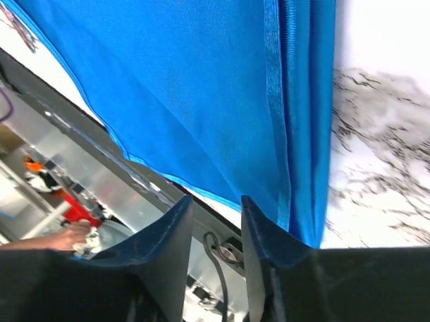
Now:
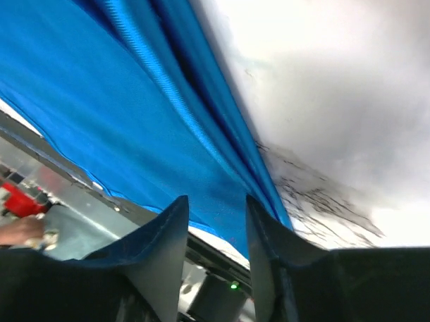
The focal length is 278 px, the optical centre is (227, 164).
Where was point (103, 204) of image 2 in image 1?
[156, 210]
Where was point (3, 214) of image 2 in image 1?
[62, 224]
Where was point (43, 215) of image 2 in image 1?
[96, 228]
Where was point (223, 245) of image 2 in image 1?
hidden
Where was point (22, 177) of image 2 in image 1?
[83, 188]
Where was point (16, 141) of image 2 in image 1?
[85, 143]
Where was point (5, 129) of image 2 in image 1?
[78, 130]
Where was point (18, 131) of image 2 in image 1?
[89, 130]
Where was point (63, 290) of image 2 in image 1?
on the gripper
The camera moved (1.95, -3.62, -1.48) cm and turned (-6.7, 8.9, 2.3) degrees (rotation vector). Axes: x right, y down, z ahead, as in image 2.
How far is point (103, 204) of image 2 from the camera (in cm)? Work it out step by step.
Match in image 1: (156, 210)
Lens distortion: small
With the camera's turn undone = (156, 210) rotated by (6.7, -8.9, -2.3) degrees = (110, 182)
Shift in y = 182 − 204 = -22 px
Pixels from centre = 182 − 164 = 18 px
Depth = (focal length × move down − pixels from centre × move ahead) ÷ shift = (278 × (-3.62) − 18 × (-1.48)) ÷ (-22) = (-1006.36 − (-26.64)) ÷ (-22) = -979.72 ÷ (-22) = 44.5 cm
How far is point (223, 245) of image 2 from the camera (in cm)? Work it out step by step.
Match in image 1: hidden, so can't triangulate
Estimated depth ≈ 28.1 cm
